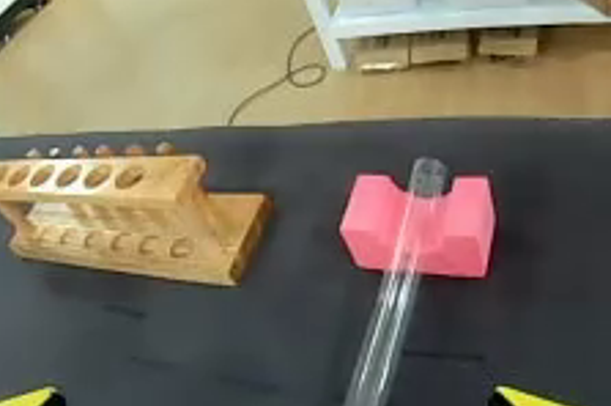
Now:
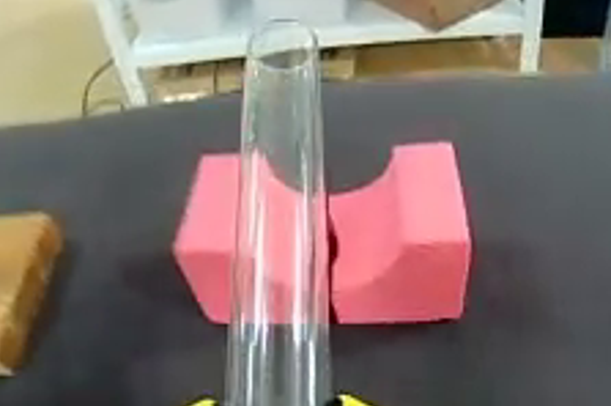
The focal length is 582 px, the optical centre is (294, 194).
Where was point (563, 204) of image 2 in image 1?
[572, 216]
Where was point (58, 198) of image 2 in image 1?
[270, 183]
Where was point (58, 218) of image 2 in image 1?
[271, 196]
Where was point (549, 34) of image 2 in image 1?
out of view
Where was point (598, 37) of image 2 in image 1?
out of view
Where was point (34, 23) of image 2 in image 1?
out of view
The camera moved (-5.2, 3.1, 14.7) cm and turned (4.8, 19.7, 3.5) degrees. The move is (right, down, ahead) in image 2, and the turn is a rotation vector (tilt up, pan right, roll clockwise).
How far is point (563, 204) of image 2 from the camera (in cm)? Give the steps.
Match in image 1: (572, 216)
Lens distortion: too large to triangulate
Estimated depth ≈ 20.4 cm
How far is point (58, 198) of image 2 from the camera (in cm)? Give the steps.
Match in image 1: (270, 183)
Lens distortion: too large to triangulate
Estimated depth ≈ 24.8 cm
